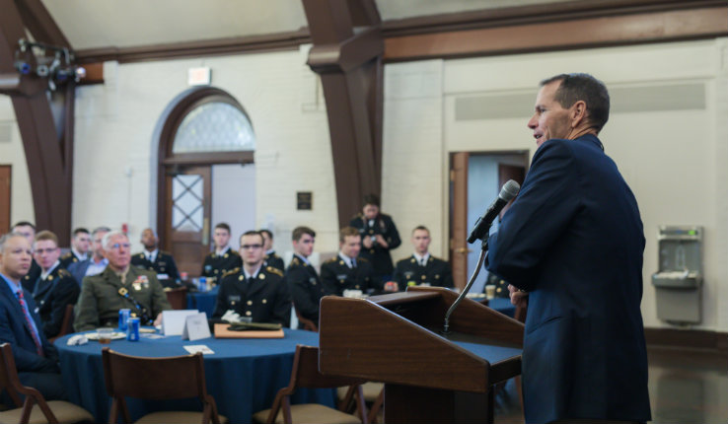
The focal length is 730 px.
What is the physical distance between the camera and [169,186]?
10.9 m

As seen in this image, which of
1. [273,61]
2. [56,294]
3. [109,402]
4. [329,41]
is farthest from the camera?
[273,61]

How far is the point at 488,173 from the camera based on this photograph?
11406mm

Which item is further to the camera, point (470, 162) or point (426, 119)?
point (470, 162)

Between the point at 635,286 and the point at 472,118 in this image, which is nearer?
the point at 635,286

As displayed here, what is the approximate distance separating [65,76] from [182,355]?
26.7 feet

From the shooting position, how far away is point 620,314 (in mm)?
1720

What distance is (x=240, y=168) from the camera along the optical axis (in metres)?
12.3

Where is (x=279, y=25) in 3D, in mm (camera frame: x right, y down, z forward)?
(-1122, -2486, 9656)

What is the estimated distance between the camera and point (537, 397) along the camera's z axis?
5.64 feet

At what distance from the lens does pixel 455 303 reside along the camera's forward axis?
1938 millimetres

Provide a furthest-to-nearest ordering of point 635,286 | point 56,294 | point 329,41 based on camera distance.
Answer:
1. point 329,41
2. point 56,294
3. point 635,286

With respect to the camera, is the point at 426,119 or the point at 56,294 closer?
the point at 56,294

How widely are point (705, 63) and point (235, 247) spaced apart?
752cm

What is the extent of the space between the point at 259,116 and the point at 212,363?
6.55 metres

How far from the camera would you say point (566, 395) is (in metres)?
1.69

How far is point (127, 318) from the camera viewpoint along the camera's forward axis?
174 inches

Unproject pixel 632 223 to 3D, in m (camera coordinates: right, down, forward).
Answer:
(0.66, 0.03, 1.79)

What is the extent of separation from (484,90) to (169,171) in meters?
4.89

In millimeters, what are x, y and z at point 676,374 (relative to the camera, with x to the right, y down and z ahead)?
(2780, 1445, 6465)

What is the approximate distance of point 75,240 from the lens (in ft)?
26.3

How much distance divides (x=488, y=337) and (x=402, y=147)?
23.4 ft

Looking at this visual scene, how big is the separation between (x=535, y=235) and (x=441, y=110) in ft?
24.1
